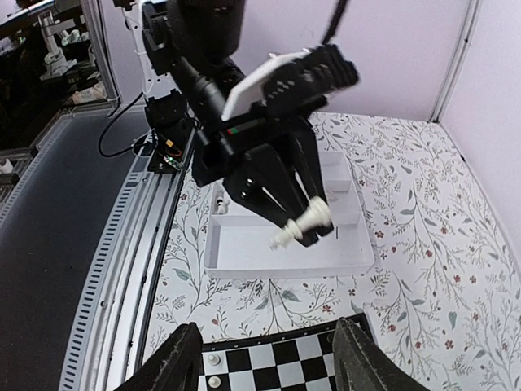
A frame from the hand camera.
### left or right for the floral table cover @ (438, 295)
Right

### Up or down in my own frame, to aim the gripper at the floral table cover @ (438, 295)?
Down

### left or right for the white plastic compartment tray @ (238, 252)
Left

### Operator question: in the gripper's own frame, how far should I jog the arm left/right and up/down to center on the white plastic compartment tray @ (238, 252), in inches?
1.5 in left; 7.6 in down

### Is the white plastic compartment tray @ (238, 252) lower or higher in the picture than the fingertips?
Higher

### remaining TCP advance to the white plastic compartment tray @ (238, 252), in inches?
~11.9 in

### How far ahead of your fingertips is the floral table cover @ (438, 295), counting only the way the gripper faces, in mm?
~211 mm

